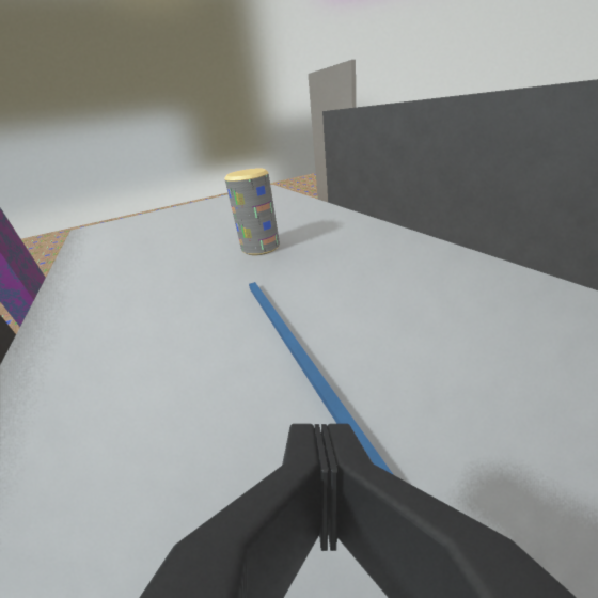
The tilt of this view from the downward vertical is 58°.
